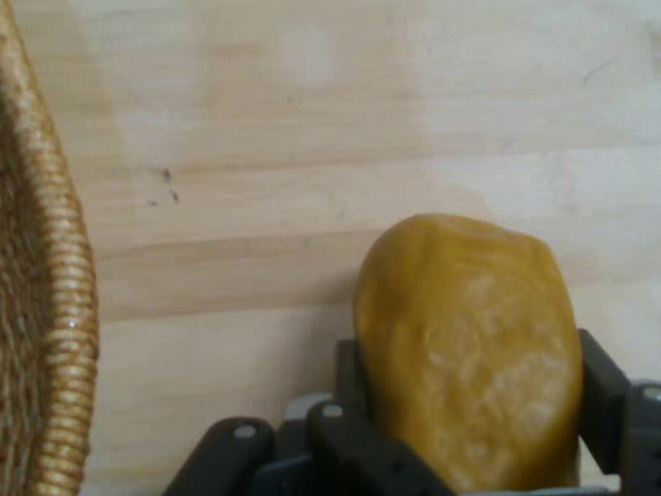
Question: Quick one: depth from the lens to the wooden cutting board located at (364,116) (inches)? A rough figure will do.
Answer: About 10 in.

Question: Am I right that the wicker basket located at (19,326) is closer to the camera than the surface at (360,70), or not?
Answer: Yes.

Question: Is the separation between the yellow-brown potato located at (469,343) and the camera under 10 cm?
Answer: No.

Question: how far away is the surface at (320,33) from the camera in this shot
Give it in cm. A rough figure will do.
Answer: About 27 cm.

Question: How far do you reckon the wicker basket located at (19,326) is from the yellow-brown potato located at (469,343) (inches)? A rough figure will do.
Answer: About 5 in.

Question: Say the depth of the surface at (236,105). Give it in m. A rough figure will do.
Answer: About 0.26 m.

